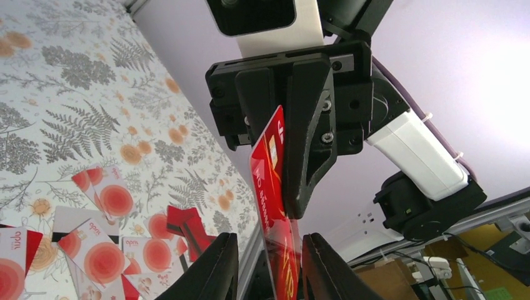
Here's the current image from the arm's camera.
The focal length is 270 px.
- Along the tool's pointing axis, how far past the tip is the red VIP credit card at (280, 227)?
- 0.6 centimetres
